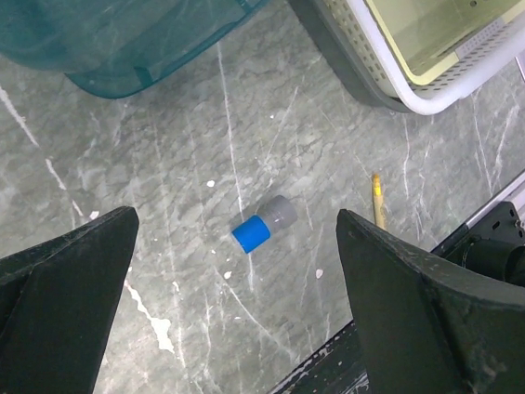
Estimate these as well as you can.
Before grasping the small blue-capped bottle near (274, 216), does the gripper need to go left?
No

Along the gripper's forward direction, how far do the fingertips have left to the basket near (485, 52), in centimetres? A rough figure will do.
25 centimetres

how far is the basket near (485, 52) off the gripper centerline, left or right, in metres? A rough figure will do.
0.23 metres to the right

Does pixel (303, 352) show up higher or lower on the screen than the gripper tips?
Lower

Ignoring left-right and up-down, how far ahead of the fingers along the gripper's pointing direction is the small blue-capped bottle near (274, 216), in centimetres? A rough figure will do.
12 centimetres

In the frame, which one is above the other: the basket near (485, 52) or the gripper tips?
The basket near (485, 52)

